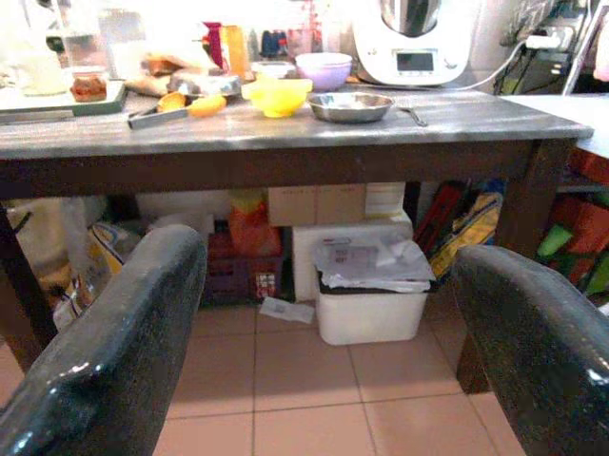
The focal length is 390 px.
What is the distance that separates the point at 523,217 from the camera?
2.432 feet

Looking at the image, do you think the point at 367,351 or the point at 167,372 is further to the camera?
the point at 367,351

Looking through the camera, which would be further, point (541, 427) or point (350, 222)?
point (350, 222)

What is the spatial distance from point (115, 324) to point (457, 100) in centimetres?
91.3

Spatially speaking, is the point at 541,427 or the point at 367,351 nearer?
the point at 541,427

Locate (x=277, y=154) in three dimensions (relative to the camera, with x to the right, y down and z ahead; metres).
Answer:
(-0.050, -0.116, 0.625)

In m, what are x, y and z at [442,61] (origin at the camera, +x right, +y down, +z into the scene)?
(0.333, -0.411, 0.959)

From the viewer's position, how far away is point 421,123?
2.147 ft

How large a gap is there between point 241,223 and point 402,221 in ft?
1.651

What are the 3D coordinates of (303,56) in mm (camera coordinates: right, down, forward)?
(-13, -429, 976)

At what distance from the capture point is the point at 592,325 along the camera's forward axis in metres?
0.063

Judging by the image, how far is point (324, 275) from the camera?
1.034 metres

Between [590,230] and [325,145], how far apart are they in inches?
36.55

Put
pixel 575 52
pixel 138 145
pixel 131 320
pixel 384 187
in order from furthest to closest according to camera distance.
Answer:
pixel 384 187 > pixel 575 52 > pixel 138 145 > pixel 131 320

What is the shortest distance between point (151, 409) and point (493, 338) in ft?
0.231

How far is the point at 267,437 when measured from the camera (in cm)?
91.1

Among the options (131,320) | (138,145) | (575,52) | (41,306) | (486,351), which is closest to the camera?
(131,320)

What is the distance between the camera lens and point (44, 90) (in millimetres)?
814

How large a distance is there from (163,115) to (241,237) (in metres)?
0.597

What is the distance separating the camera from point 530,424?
71 mm

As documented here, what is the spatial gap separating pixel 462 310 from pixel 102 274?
1.161 m

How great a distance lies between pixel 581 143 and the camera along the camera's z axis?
665 mm

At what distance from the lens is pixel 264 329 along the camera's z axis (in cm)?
122.4
